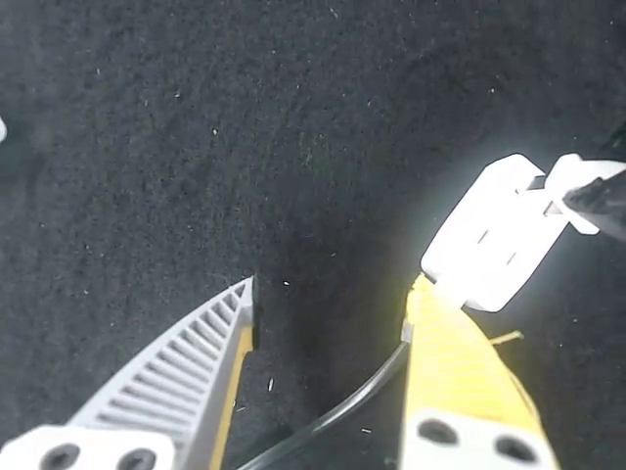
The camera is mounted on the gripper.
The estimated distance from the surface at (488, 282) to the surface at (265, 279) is 7.7cm.
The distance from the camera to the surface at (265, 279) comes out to 15.5cm.
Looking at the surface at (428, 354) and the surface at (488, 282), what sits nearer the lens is the surface at (428, 354).
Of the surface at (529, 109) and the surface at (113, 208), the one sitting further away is the surface at (529, 109).
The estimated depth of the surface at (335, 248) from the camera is 15.9cm.
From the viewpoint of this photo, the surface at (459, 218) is 15.7cm away.
